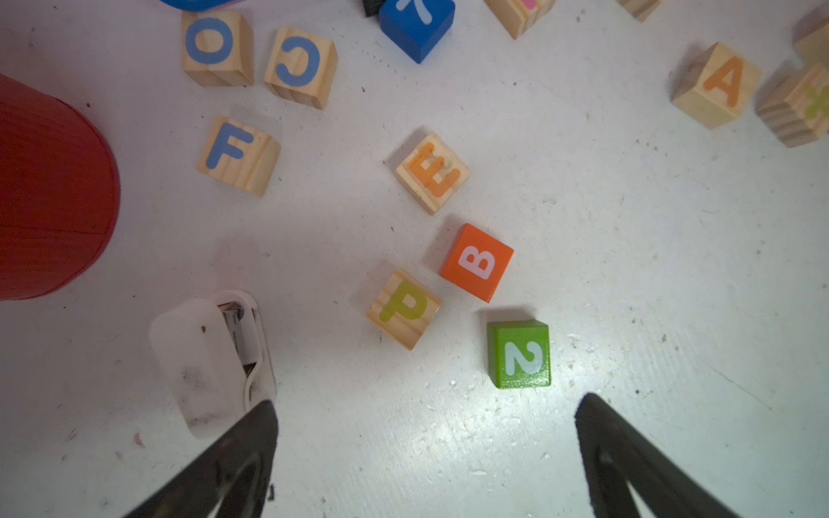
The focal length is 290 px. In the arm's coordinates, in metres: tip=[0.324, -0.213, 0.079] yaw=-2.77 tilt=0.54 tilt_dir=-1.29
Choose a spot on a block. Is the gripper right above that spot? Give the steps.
Block: pixel (404, 308)
Spot straight below the gripper: (409, 358)
Error right in the image ≈ -0.003 m
Error up in the image ≈ 0.028 m
Image right, in the arm's axes = (cos(yaw), sin(yaw)) = (cos(-2.77), sin(-2.77)) = (-0.932, -0.363)
Image up, in the arm's axes = (-sin(yaw), cos(yaw)) = (0.363, -0.932)
Move = error right * image right + error up * image up = -0.003 * (-0.932, -0.363) + 0.028 * (0.363, -0.932) = (0.013, -0.025) m
Target = tip + move = (0.324, -0.213) + (0.013, -0.025) = (0.337, -0.238) m
Distance to move = sqrt(0.013^2 + (-0.025)^2) = 0.028 m
Lined up (within 0.02 m)? 0.028 >= 0.02, so no
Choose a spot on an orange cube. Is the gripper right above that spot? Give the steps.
Orange cube: pixel (479, 257)
Spot straight below the gripper: (409, 358)
Error right in the image ≈ 0.036 m
Error up in the image ≈ 0.052 m
Image right, in the arm's axes = (cos(yaw), sin(yaw)) = (cos(-2.77), sin(-2.77)) = (-0.932, -0.363)
Image up, in the arm's axes = (-sin(yaw), cos(yaw)) = (0.363, -0.932)
Move = error right * image right + error up * image up = 0.036 * (-0.932, -0.363) + 0.052 * (0.363, -0.932) = (-0.015, -0.062) m
Target = tip + move = (0.324, -0.213) + (-0.015, -0.062) = (0.309, -0.275) m
Distance to move = sqrt((-0.015)^2 + (-0.062)^2) = 0.064 m
Lined up (within 0.02 m)? 0.064 >= 0.02, so no
